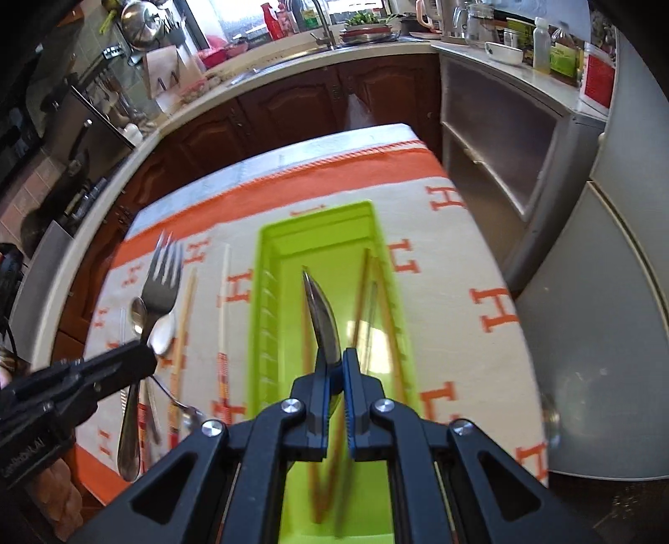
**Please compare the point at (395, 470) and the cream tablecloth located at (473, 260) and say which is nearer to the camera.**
The point at (395, 470)

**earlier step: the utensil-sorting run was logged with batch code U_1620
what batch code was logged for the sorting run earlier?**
batch code U_1620

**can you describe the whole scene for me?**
a table with a white and orange cloth stands in a kitchen, with a bright green tray holding some chopsticks in the middle. a fork, spoons and more chopsticks lie to the left of the tray, and a black gripper reaches in from the bottom holding a metal utensil. behind the table, a curved counter with dark wooden cabinets runs under a window.

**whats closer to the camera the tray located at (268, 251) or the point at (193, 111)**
The tray located at (268, 251)

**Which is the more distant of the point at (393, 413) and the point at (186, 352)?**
The point at (186, 352)

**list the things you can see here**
a green tray, chopsticks, a fork, spoons, a patterned tablecloth, a black gripper, kitchen counters, wooden cabinets, bottles and a grey fridge-like appliance.

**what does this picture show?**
a black gripper holding a shiny metal utensil above a green tray on a table in a kitchen.

